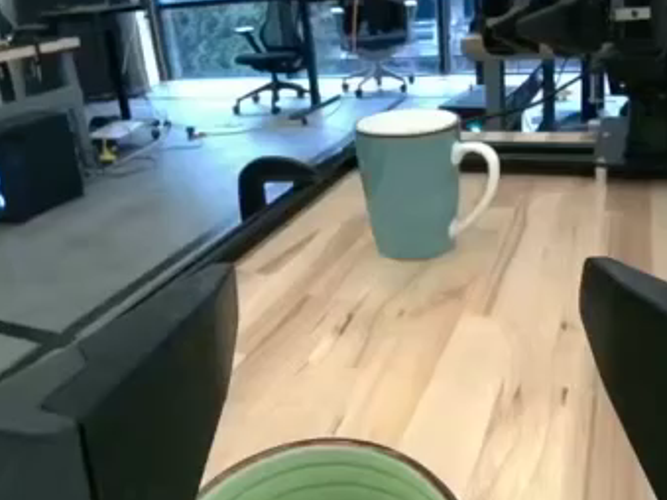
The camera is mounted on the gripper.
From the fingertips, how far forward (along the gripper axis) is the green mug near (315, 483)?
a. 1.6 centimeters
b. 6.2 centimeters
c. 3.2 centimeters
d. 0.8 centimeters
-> b
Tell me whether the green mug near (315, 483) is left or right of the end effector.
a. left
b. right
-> a
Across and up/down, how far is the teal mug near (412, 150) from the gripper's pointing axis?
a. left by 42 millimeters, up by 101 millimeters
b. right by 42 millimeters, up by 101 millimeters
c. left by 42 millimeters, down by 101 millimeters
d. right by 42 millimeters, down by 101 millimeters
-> d
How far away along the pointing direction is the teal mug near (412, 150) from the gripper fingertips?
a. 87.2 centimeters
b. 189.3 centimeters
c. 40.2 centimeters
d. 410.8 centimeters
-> c
